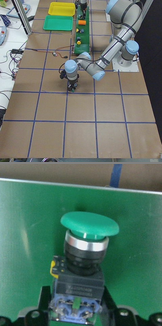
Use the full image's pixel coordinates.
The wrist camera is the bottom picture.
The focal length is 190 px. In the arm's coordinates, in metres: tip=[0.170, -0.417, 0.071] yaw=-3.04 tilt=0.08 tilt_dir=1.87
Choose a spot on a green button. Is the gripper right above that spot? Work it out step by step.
Green button: at (85, 254)
Spot straight below the gripper: (73, 296)
Error right in the image: about 0.006 m
Error up in the image: about 0.047 m
Image right, in the arm's axes = (cos(yaw), sin(yaw)) = (cos(-3.04), sin(-3.04)) = (-0.995, -0.101)
Image up, in the arm's axes = (-sin(yaw), cos(yaw)) = (0.101, -0.995)
Move = error right * image right + error up * image up = 0.006 * (-0.995, -0.101) + 0.047 * (0.101, -0.995) = (-0.001, -0.047) m
Target = tip + move = (0.170, -0.417) + (-0.001, -0.047) = (0.169, -0.464) m
Distance to move = sqrt((-0.001)^2 + (-0.047)^2) = 0.047 m
Lined up (within 0.02 m)? 0.047 >= 0.02, so no
